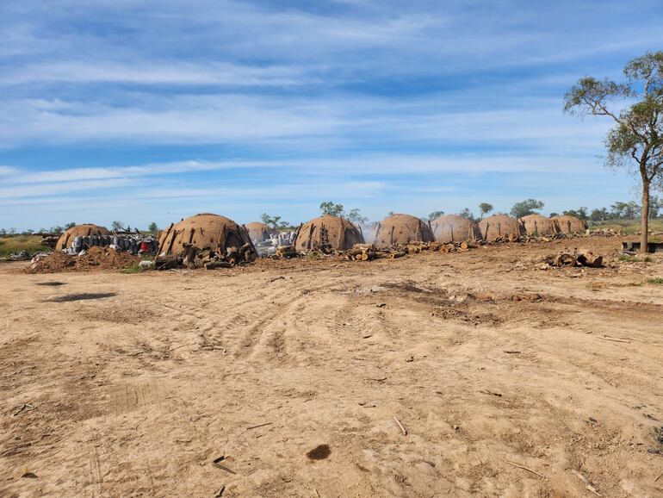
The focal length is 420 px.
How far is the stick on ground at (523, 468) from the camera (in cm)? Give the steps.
Edges: (505, 460), (546, 477)
Actual size ≈ 32.7 cm
Apparent size = √((546 − 505)² + (477 − 460)²) = 44 px
Depth = focal length × actual size / apparent size = 420 × 32.7 / 44 = 312.1 cm
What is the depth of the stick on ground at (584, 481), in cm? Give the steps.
Edges: (572, 469), (599, 497)
Actual size ≈ 27.7 cm
Apparent size = √((599 − 572)² + (497 − 469)²) = 39 px
Depth = focal length × actual size / apparent size = 420 × 27.7 / 39 = 298.3 cm
